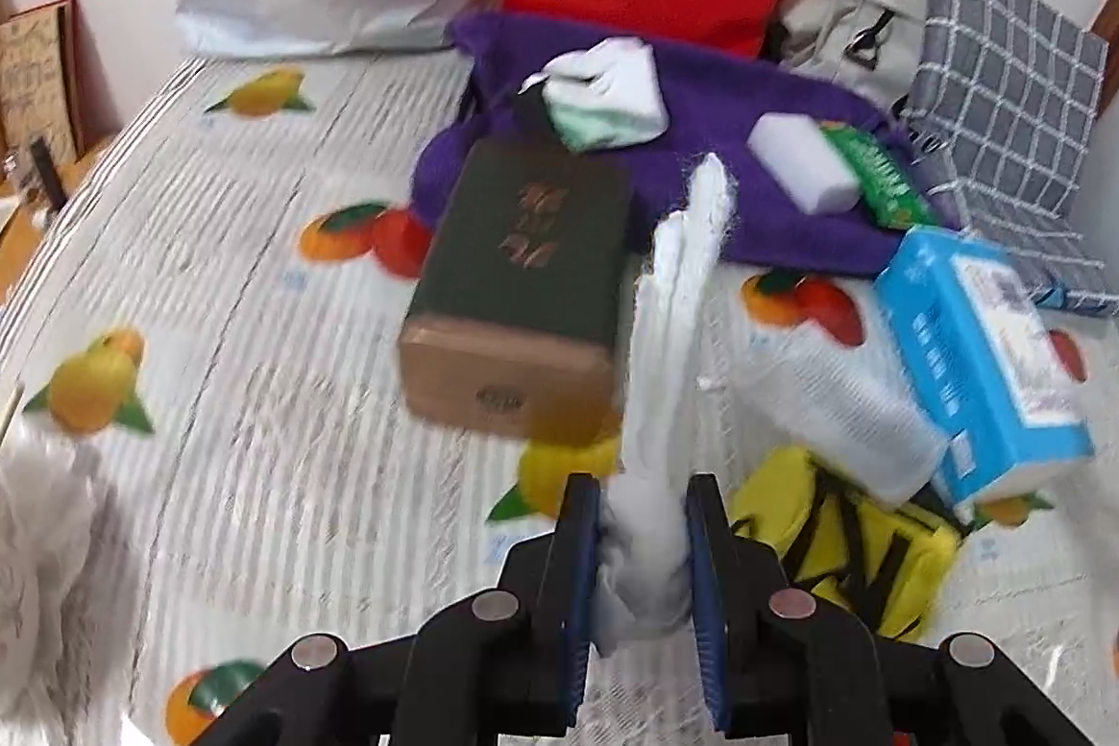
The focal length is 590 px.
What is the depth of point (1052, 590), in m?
0.26
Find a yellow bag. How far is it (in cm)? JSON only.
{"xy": [841, 541], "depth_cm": 23.0}
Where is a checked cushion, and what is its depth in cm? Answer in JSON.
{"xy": [1005, 89], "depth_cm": 42.4}
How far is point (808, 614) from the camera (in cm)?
7.5
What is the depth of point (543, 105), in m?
0.35
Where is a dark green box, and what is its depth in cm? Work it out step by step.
Location: (524, 272)
Edges: (421, 275), (618, 304)
Span in pixels = √((618 - 421)² + (304 - 275)²) = 199 px
Actual span ≈ 7.5 cm
Distance = focal length × actual span / span in pixels = 590 × 7.5 / 199 = 22.2 cm
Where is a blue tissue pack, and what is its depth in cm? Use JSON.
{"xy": [976, 348], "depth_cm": 27.4}
